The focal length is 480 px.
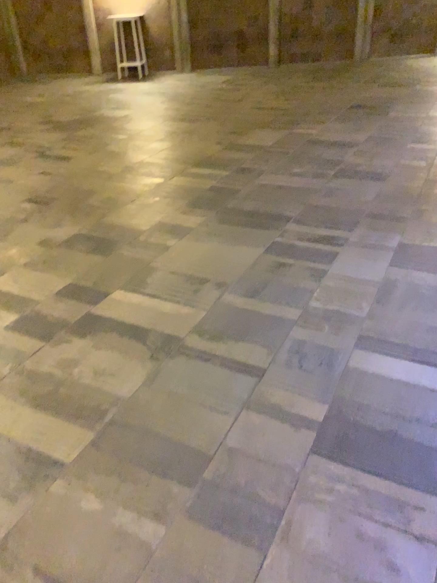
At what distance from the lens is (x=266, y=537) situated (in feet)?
4.81

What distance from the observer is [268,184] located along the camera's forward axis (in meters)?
4.29

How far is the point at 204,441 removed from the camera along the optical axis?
1.80m

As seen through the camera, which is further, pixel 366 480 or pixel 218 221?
pixel 218 221

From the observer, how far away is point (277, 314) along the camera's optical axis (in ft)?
8.24

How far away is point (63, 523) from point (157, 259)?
184cm

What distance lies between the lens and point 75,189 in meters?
4.46

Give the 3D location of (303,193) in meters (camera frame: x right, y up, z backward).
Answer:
(0.71, 0.77, -4.05)

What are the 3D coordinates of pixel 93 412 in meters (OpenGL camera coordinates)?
(-0.50, -0.51, -1.95)

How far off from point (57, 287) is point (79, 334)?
1.82ft

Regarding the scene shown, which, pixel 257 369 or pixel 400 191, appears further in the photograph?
pixel 400 191

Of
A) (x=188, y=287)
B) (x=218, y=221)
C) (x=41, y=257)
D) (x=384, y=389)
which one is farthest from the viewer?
(x=218, y=221)

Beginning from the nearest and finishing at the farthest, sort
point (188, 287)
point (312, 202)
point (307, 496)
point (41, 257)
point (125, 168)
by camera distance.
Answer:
point (307, 496)
point (188, 287)
point (41, 257)
point (312, 202)
point (125, 168)

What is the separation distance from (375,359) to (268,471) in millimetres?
788

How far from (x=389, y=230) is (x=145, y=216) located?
5.95 ft

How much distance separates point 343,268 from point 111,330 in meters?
1.41

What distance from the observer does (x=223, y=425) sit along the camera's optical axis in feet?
6.12

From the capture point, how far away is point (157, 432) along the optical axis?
185 centimetres

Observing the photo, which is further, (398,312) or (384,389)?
(398,312)

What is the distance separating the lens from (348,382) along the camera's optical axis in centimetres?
205

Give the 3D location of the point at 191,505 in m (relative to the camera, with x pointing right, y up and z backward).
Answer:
(-0.09, -0.72, -1.57)

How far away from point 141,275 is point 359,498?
1817mm

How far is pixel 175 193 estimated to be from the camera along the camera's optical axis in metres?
4.20
